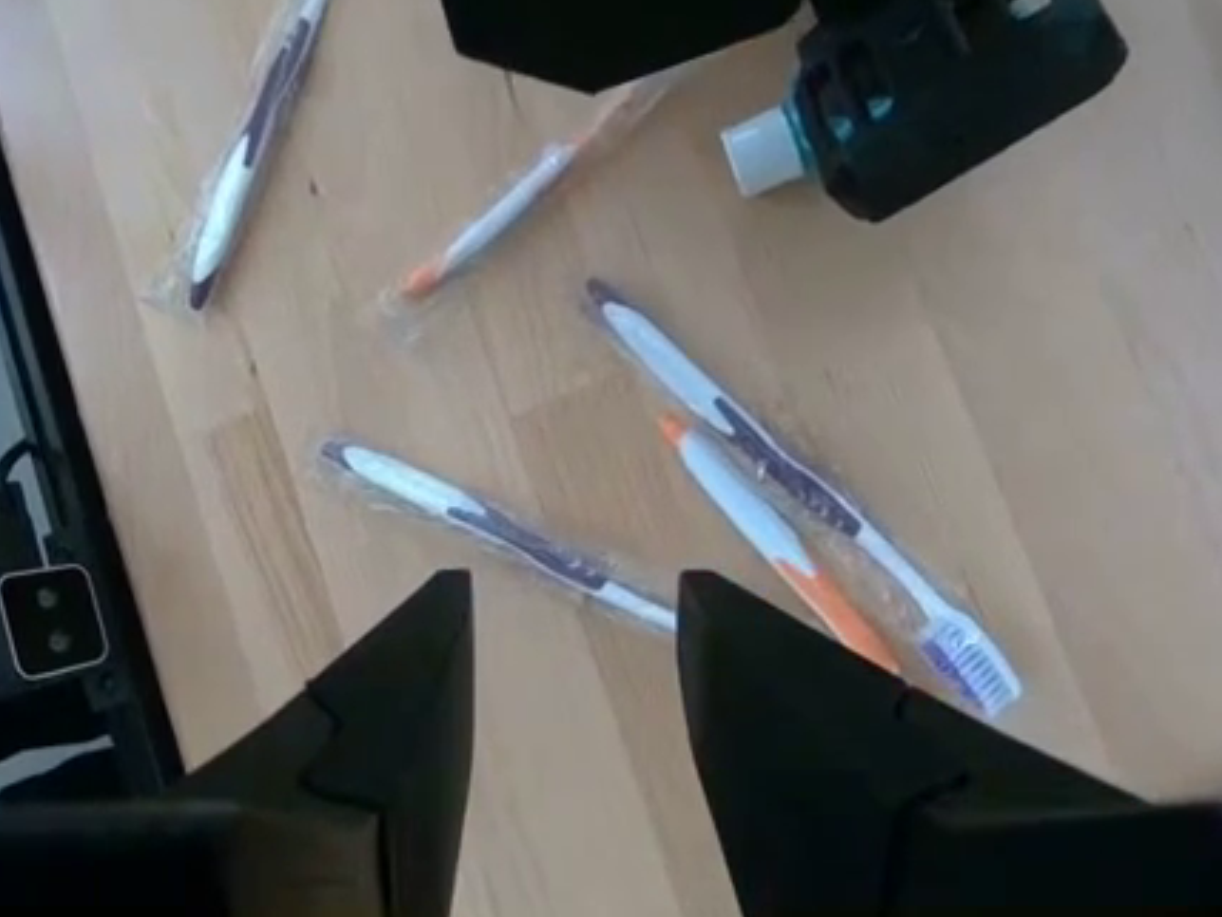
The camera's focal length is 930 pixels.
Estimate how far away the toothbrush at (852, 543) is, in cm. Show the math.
Actual size ~ 18.7 cm
Edges: (590, 281), (1011, 702)
Size in the image = sqrt((1011 - 590)**2 + (702 - 281)**2) = 595 px
Distance from the camera = focal length * actual size / size in the image = 930 * 18.7 / 595 = 29.2 cm
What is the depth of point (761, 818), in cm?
8.2
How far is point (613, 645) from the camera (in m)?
0.32
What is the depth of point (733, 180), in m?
0.30
